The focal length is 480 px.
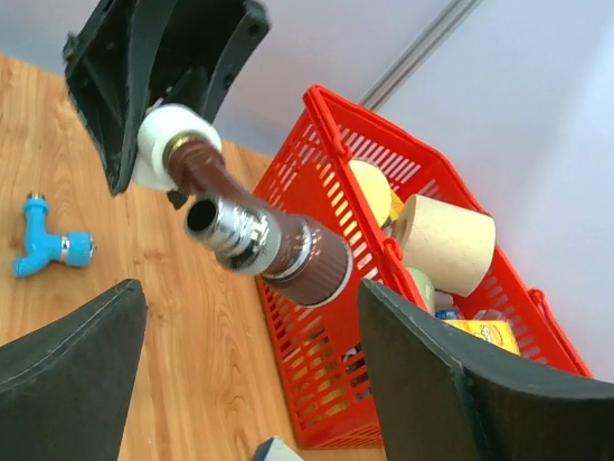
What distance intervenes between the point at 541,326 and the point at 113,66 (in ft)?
1.993

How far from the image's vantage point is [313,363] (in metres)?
0.566

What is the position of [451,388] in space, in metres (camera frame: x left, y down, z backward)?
(-0.025, 0.028, -0.086)

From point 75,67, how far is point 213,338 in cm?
39.0

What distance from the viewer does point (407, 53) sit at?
950mm

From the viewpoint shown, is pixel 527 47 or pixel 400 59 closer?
pixel 527 47

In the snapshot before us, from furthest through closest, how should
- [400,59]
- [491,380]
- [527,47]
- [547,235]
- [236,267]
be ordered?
[400,59] → [527,47] → [547,235] → [236,267] → [491,380]

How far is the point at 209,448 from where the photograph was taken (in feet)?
1.585

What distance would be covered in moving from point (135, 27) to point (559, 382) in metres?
0.235

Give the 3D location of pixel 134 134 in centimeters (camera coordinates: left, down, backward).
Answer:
(9.2, -5.1, -24.6)

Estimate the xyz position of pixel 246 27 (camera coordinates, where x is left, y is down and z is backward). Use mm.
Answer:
(35, -114, -269)

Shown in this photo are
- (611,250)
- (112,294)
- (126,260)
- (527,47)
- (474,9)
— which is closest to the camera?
(112,294)

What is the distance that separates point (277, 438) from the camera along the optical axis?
0.506m

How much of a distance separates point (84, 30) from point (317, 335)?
1.357 feet

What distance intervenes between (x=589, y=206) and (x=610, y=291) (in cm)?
11.7

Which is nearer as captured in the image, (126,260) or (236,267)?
(236,267)

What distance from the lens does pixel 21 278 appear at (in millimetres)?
459

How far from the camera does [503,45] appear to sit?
83.6 cm

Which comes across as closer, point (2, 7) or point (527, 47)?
point (2, 7)

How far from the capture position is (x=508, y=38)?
835mm

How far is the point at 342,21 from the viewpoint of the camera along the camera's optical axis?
86.1 cm

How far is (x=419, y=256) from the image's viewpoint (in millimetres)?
621

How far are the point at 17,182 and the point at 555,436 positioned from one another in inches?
23.73
